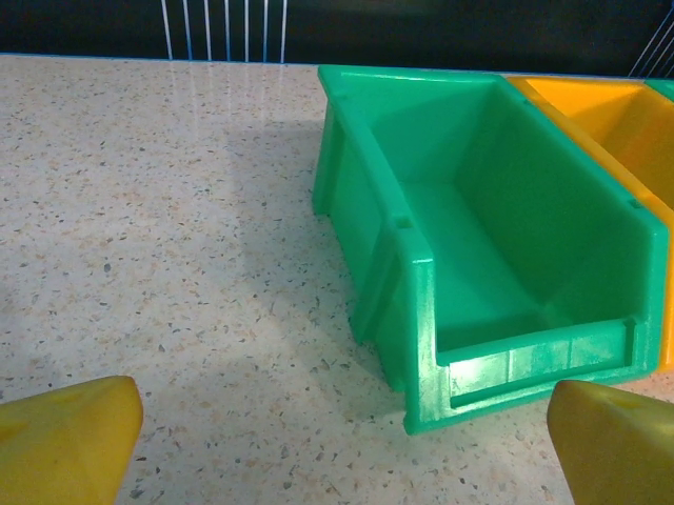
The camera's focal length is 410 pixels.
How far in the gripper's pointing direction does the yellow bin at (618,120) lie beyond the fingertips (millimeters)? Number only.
243

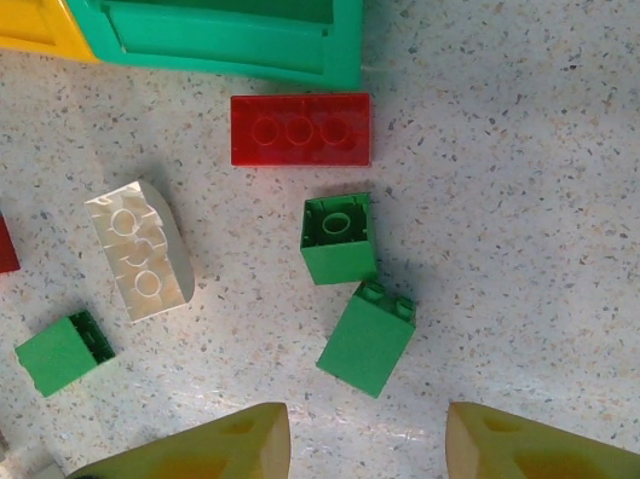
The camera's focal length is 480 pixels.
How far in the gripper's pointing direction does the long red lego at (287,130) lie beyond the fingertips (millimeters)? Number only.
149

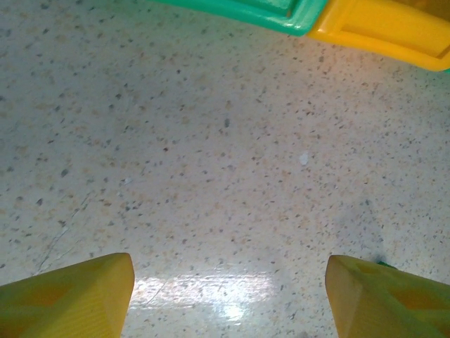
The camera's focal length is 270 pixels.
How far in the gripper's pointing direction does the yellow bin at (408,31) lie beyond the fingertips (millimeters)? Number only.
119

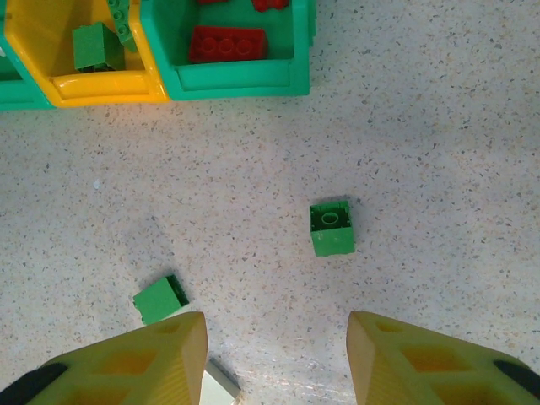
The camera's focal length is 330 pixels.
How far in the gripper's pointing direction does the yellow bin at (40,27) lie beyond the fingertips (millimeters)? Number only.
254

